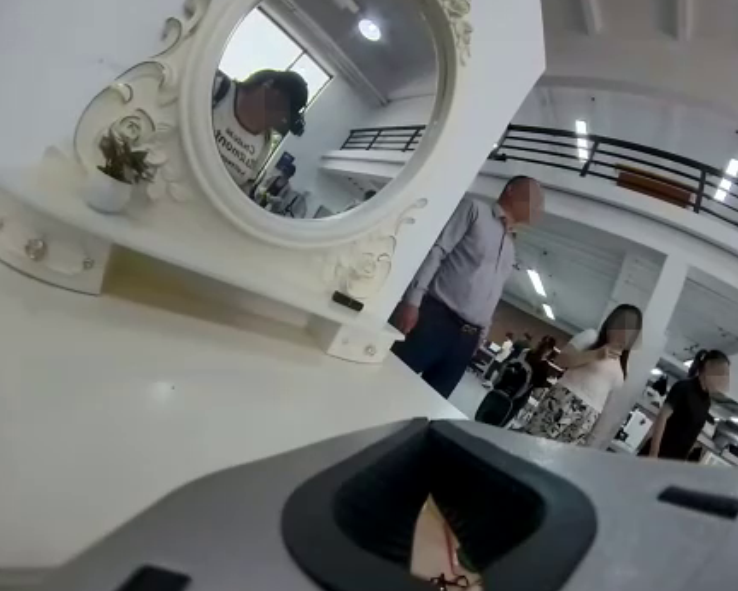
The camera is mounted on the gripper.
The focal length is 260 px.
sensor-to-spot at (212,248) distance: 416 mm.
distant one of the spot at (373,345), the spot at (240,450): The spot at (373,345).
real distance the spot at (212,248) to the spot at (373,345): 359 mm.
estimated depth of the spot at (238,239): 433 mm.
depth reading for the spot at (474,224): 1086 mm.
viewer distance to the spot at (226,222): 409 mm.
